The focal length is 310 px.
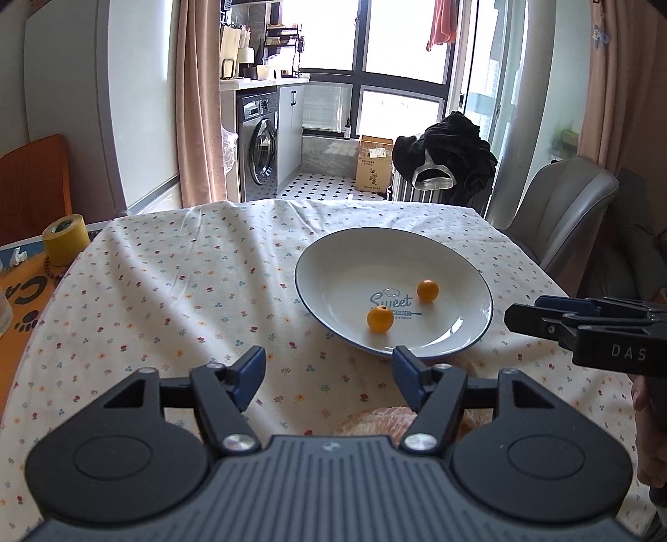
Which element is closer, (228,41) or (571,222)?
(571,222)

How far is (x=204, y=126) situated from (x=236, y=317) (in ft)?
3.426

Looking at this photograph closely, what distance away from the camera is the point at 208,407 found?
0.071 meters

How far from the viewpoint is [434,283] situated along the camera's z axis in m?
0.318

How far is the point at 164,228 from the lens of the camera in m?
0.424

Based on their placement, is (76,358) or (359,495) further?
(76,358)

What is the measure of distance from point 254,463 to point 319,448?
0.014 meters

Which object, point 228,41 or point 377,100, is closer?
point 228,41

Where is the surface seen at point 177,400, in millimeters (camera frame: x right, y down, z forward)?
(-47, 38, 82)

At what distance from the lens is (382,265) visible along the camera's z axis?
36.4 cm

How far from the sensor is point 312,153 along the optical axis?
2692 mm

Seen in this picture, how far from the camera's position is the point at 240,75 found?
63.98 inches

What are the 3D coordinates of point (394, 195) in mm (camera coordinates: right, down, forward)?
(290, -369, 1338)

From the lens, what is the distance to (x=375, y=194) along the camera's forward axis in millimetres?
2420

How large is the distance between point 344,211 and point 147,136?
0.777m

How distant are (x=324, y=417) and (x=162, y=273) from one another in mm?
256

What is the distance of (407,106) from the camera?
2.387m

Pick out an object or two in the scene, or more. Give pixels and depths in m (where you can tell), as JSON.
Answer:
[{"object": "white plate", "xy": [329, 246], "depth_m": 0.348}, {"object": "yellow tape roll", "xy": [66, 238], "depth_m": 0.324}, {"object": "grey chair", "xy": [559, 217]}]
